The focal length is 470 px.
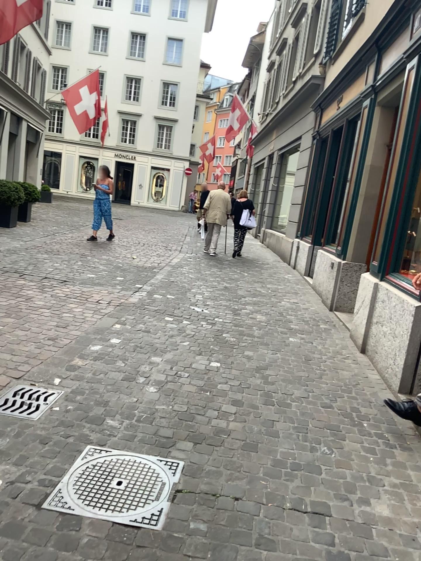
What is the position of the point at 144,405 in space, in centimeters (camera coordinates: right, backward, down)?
(-41, -292, 82)

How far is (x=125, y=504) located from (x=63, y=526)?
272 millimetres

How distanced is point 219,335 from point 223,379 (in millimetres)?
1051

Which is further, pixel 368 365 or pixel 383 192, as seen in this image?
pixel 383 192

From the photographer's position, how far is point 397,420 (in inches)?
120

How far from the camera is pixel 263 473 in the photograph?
2324 mm

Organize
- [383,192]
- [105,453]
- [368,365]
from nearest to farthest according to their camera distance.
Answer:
[105,453] < [368,365] < [383,192]

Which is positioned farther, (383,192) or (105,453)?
(383,192)

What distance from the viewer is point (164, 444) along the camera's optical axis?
249cm

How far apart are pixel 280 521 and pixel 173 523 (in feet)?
1.52

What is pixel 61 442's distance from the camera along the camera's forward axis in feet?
7.93

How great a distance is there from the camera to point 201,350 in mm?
4035

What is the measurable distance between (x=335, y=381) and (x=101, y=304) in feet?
8.38

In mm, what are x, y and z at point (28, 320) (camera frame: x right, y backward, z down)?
(-1621, -4168, 408)

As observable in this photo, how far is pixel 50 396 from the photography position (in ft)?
9.44

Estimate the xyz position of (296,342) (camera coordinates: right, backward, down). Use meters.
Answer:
(0.85, -4.57, 0.66)

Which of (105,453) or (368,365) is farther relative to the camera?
(368,365)

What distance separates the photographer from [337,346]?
15.0 feet

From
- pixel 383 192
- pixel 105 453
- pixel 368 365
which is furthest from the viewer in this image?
pixel 383 192

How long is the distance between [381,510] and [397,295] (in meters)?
2.10

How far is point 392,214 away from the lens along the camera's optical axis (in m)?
4.54

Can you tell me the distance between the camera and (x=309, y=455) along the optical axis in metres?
2.54

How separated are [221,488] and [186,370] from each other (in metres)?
1.44
